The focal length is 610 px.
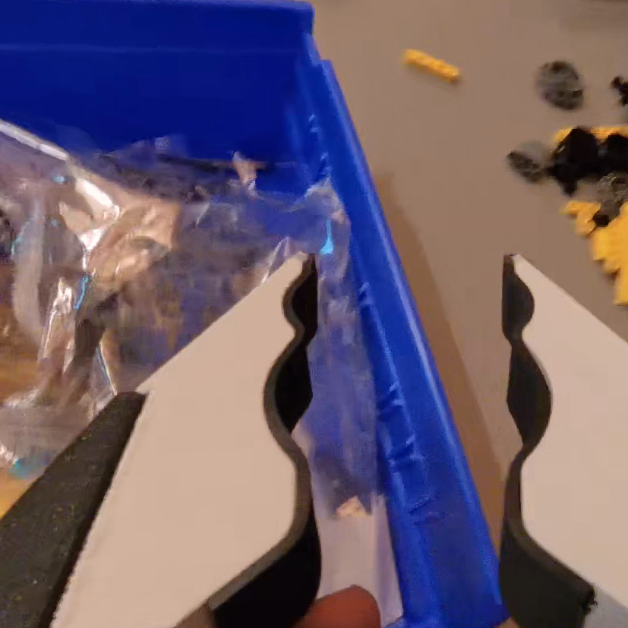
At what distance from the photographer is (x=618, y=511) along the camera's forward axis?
0.226ft

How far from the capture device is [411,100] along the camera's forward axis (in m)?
0.43

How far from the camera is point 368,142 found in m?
0.41

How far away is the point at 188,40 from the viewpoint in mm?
302

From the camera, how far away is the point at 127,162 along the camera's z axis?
0.33 metres

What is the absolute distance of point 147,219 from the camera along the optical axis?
268 mm

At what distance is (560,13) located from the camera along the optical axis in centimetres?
49.7

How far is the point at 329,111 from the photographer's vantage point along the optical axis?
0.942 ft

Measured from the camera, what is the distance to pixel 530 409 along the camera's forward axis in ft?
0.32
